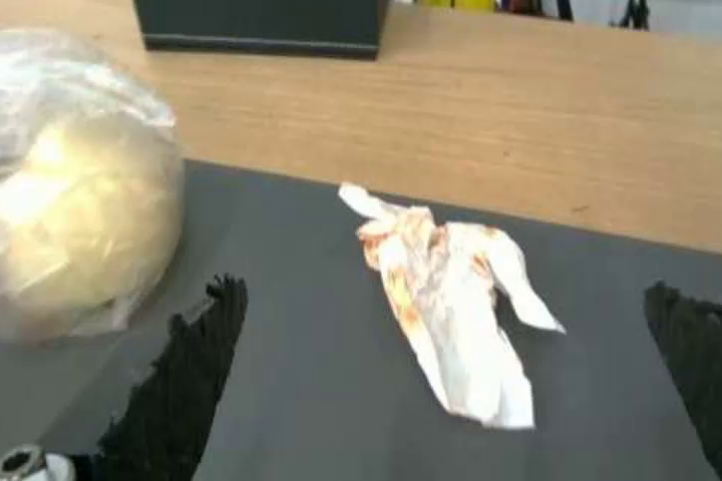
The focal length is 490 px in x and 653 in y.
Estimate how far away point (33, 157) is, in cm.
19.6
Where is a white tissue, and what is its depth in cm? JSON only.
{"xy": [442, 273], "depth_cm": 22.1}
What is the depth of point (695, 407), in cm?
10.5
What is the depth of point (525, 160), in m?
0.318
